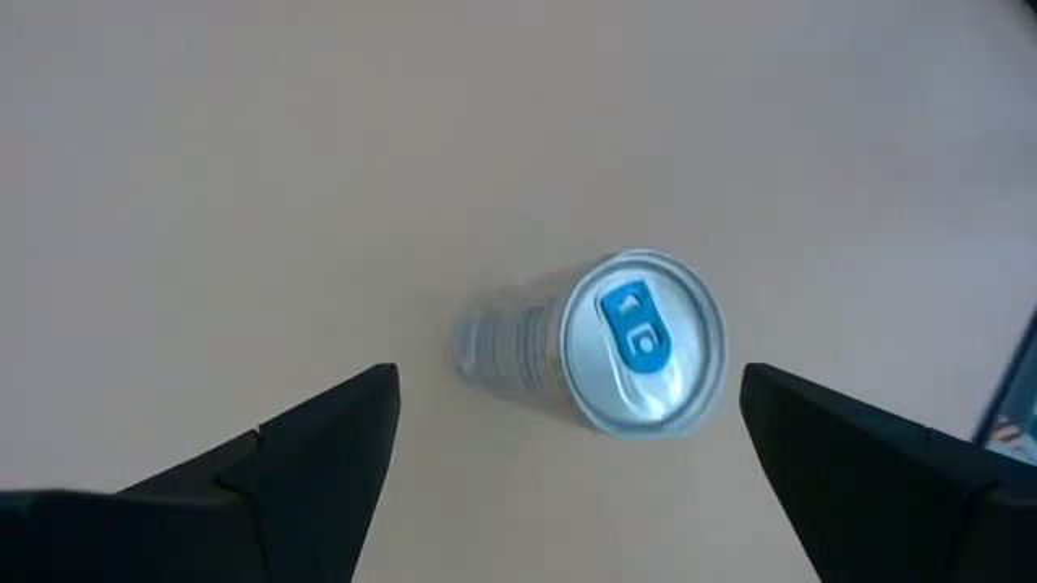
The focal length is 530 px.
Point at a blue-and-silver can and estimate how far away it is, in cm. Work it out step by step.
Pixel: (595, 342)
Edge pixels: (568, 417), (628, 251)
Size in pixels = sqrt((628 - 568)^2 + (417 - 251)^2) = 177 px
Actual size: about 4.8 cm
Distance from the camera = focal length * actual size / size in pixels = 530 * 4.8 / 177 = 14.4 cm
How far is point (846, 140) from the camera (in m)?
0.364
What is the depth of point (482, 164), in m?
0.277
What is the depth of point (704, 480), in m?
0.330
